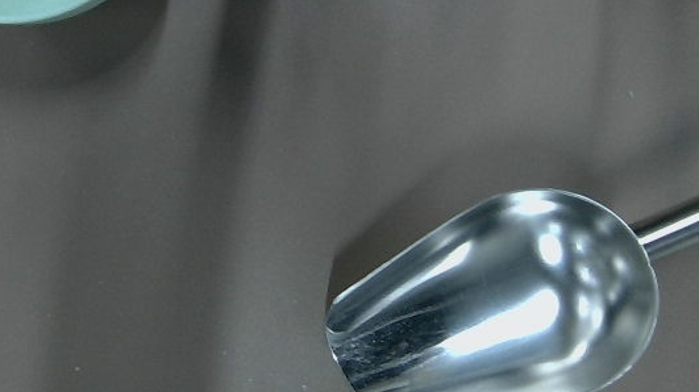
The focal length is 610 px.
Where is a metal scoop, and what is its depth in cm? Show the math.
Location: (521, 305)
Edges: (329, 342), (652, 272)
Size in pixels = √((652 − 329)² + (342 − 272)²) = 330 px
True size ≈ 14.9 cm
Distance = focal length × true size ÷ size in pixels = 610 × 14.9 ÷ 330 = 27.5 cm
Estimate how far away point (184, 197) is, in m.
0.310
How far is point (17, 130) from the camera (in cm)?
31.2
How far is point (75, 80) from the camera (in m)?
0.313
